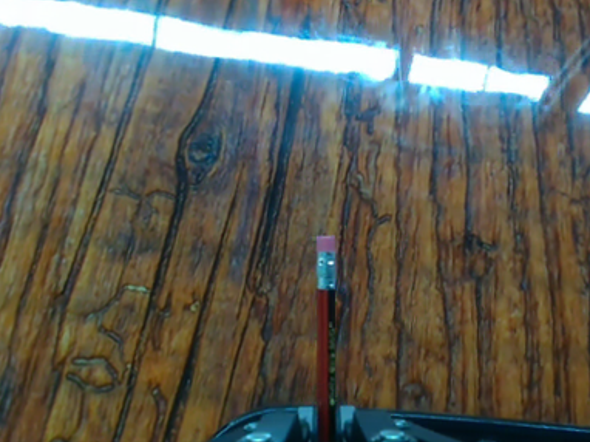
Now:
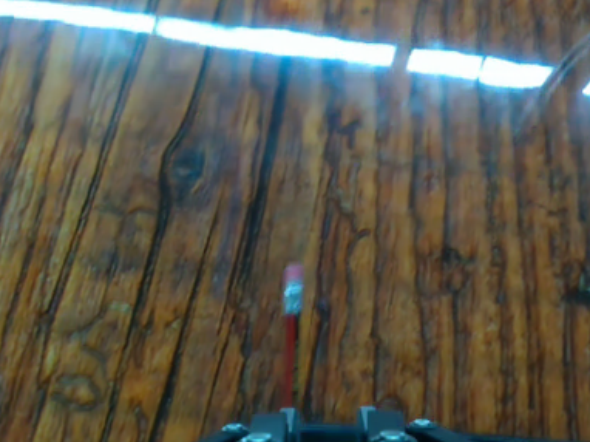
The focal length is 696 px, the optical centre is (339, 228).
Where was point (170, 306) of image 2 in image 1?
[188, 289]
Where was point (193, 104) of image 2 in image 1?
[211, 88]
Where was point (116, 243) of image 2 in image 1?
[133, 225]
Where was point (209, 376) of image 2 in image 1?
[227, 360]
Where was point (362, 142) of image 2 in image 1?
[381, 129]
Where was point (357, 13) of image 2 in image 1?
[374, 0]
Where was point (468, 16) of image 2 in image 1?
[486, 5]
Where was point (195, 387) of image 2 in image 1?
[213, 371]
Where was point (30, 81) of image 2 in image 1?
[45, 62]
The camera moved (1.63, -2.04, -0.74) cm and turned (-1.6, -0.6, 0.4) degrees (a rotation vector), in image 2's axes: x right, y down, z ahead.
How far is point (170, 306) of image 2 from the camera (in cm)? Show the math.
Match in image 1: (188, 289)
Lens distortion: small
Without the rotation = (188, 289) rotated by (1.6, 0.6, -0.4) degrees = (196, 270)
Disparity in y = 270 - 306 = -36 px
Pixels from centre = 270 - 228 = 42 px
Depth = (focal length * move down - pixels from centre * move ahead) / disparity = (696 * (-2.04) - 42 * (-0.74)) / (-36) = (-1419.84 - (-31.08)) / (-36) = -1388.76 / (-36) = 38.6 cm
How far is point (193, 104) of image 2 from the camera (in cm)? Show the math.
Match in image 1: (211, 88)
Lens distortion: small
Without the rotation = (211, 88) rotated by (1.6, 0.6, -0.4) degrees = (217, 69)
Disparity in y = 69 - 104 = -35 px
Pixels from centre = 69 - 228 = -159 px
Depth = (focal length * move down - pixels from centre * move ahead) / disparity = (696 * (-2.04) - (-159) * (-0.74)) / (-35) = (-1419.84 - 117.66) / (-35) = -1537.5 / (-35) = 43.9 cm
